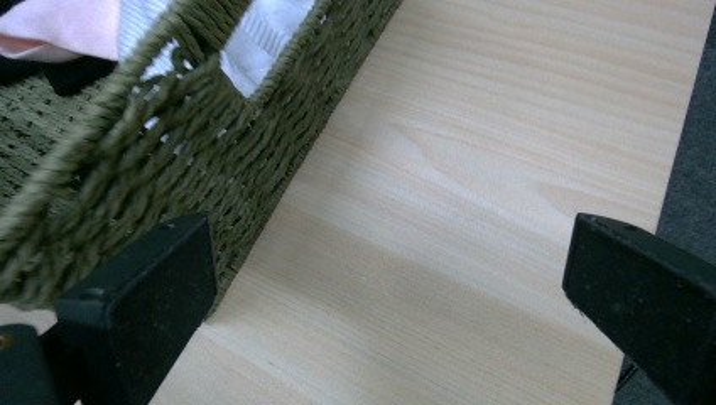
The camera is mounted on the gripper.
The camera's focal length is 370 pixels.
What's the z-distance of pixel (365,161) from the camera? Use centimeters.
21.1 cm.
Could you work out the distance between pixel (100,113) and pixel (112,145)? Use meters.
0.009 m.
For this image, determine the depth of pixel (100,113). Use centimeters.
9.4 cm.
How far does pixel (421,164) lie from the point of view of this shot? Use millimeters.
206 mm.
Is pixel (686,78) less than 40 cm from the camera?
Yes.
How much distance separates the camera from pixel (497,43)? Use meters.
0.227 m.
